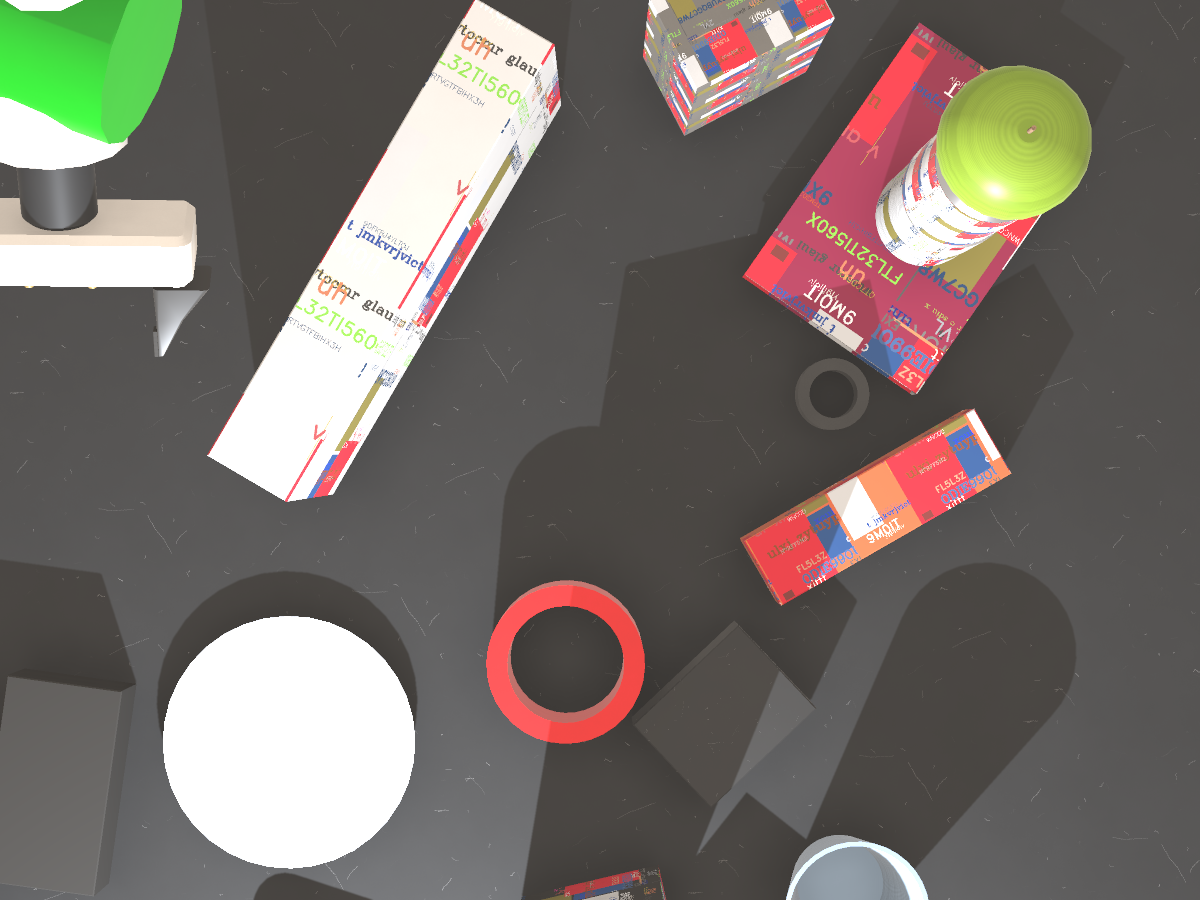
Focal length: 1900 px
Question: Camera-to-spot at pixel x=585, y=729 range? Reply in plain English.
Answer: It's about 124cm away.

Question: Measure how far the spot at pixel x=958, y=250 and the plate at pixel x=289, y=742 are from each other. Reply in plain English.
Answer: 55cm or so.

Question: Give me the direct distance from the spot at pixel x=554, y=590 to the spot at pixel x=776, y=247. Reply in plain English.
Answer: I'd say 27cm.

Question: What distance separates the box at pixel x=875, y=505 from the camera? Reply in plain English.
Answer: I'd say 124cm.

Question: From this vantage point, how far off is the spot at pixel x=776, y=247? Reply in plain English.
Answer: It's about 126cm away.

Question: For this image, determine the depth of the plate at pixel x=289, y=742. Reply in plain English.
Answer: It's roughly 128cm from the lens.

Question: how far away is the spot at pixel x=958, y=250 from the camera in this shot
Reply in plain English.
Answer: Around 116cm.

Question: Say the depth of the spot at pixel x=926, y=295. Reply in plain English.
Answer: I'd say 126cm.

